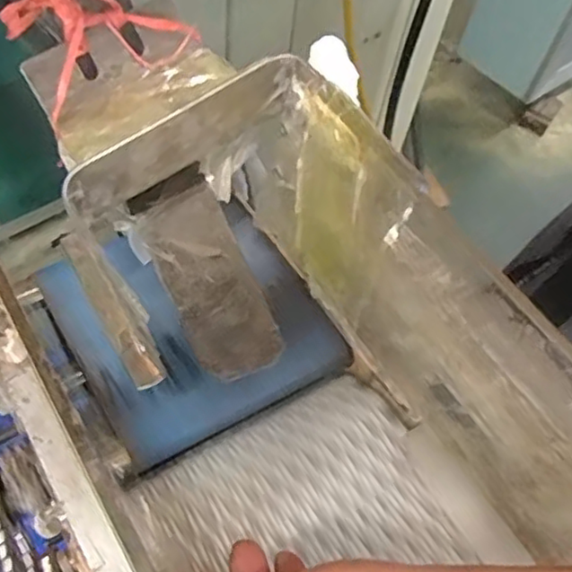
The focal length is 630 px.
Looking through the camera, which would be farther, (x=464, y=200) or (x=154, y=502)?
(x=464, y=200)

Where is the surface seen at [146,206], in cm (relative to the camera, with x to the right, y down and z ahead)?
(-7.3, -4.1, 33.4)

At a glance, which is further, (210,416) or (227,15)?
(227,15)

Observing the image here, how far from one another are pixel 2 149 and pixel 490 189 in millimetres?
1433

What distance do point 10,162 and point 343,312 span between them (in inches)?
10.10

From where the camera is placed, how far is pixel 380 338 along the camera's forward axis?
32.4 cm

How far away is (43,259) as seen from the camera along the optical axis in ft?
1.59

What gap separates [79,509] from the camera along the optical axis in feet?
0.71

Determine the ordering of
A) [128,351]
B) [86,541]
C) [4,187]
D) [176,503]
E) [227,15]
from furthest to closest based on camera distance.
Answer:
[227,15] > [4,187] > [176,503] > [128,351] > [86,541]

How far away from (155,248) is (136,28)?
12.0 centimetres

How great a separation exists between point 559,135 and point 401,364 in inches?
63.02

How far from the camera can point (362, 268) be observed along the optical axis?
0.31 meters

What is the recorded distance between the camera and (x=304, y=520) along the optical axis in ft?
1.01

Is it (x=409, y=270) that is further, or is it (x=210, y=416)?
(x=210, y=416)

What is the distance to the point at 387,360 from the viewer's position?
0.33 m

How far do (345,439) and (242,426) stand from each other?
0.06m

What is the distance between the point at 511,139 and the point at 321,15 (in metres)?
1.04

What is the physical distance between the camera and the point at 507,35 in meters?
1.58

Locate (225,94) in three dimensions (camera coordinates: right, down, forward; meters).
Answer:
(-0.028, -0.088, 0.304)

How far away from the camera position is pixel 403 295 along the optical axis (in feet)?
0.96

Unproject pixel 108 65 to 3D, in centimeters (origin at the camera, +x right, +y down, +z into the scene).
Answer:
(-9.4, -11.5, 34.3)

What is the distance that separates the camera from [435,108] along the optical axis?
1735 millimetres

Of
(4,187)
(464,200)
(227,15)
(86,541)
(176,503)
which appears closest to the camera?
(86,541)
